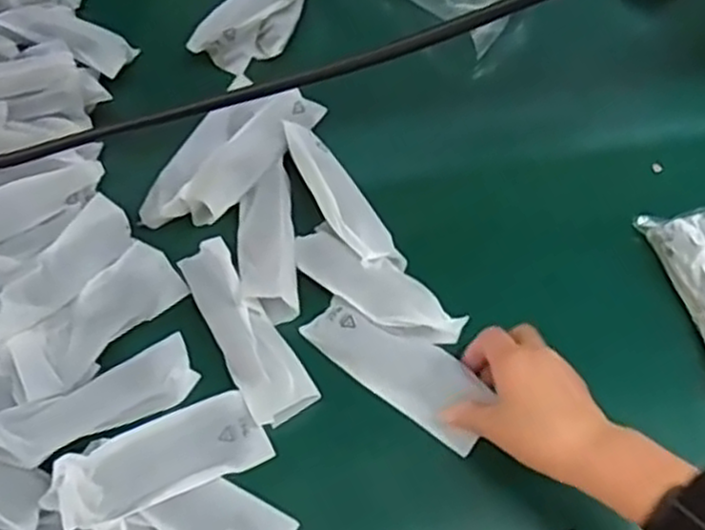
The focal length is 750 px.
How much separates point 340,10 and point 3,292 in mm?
444

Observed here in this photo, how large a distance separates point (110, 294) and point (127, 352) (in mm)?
50

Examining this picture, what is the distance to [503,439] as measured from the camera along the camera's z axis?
0.497 meters

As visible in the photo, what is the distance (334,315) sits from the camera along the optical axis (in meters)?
0.579

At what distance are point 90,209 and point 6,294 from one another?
108mm

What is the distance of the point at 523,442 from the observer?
485 mm

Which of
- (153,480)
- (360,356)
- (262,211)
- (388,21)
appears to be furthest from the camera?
(388,21)

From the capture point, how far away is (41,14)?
2.242 feet

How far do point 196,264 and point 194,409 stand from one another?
0.120 metres

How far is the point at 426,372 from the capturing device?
55.5 cm

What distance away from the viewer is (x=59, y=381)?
539 millimetres

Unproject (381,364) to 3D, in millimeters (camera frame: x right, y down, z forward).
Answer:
(22, 74, 558)

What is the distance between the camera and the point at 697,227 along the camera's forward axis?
1.934 ft

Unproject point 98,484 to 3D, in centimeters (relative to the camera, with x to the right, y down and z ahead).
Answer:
(-16.5, 14.3, 48.9)

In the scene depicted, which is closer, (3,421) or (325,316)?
(3,421)

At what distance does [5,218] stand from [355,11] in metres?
0.405

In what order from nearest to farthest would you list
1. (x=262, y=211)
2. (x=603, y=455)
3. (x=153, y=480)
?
(x=603, y=455), (x=153, y=480), (x=262, y=211)

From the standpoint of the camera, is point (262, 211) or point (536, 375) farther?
point (262, 211)

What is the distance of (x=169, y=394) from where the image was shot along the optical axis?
550 millimetres

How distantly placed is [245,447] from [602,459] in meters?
0.244

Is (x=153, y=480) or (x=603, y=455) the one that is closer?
(x=603, y=455)

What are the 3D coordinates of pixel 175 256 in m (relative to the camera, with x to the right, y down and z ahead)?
(-0.145, -0.007, 0.617)

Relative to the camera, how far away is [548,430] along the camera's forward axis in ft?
1.541
